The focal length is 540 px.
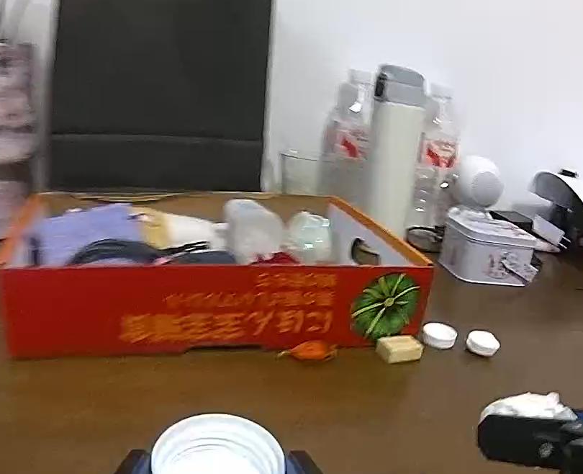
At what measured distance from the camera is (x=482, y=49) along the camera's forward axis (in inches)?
30.09

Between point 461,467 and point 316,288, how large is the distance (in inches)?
6.38

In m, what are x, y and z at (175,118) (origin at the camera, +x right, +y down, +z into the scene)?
(-0.127, -0.137, 0.593)

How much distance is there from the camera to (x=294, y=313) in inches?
15.32

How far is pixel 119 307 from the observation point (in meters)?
0.347

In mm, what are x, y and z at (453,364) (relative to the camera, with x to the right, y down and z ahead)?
(132, 98, 412)

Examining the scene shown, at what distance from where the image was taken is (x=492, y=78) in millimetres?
781

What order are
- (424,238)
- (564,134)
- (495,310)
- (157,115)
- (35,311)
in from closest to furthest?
(35,311), (495,310), (157,115), (424,238), (564,134)

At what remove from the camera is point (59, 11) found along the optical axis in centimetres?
52.8

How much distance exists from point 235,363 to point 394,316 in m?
0.132

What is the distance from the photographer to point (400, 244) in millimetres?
466

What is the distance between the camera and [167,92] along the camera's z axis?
583 millimetres

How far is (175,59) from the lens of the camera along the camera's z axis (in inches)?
22.65

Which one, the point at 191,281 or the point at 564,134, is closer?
the point at 191,281

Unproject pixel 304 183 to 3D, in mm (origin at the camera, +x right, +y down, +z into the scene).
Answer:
(17, -68, 680)

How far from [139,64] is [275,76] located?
203 millimetres

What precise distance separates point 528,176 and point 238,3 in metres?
0.552

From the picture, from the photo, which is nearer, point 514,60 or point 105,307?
point 105,307

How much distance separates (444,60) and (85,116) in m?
0.509

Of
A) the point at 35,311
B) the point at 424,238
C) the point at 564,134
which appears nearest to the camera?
the point at 35,311

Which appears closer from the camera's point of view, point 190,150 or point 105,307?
point 105,307

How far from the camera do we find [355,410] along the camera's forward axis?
0.335m

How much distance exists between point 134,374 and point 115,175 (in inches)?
12.38
